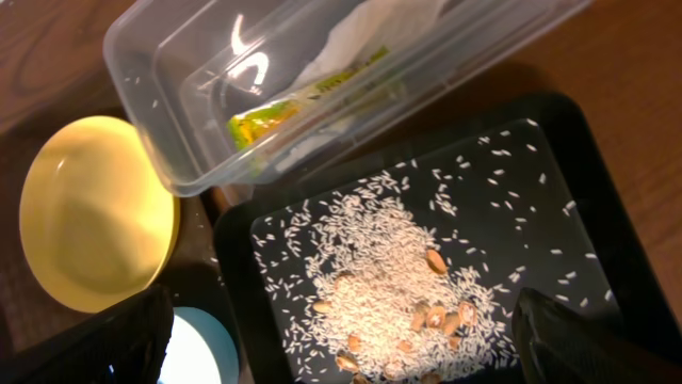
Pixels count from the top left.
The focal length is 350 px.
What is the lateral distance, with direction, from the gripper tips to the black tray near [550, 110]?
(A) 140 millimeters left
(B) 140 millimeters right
(B)
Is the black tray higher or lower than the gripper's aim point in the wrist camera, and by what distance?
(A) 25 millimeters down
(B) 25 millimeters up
(B)
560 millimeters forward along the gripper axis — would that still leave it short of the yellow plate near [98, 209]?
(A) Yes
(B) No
(B)
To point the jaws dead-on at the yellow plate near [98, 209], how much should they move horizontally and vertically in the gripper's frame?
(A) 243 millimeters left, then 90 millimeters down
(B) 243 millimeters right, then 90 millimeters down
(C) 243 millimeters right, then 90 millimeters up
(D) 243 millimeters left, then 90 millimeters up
(A)
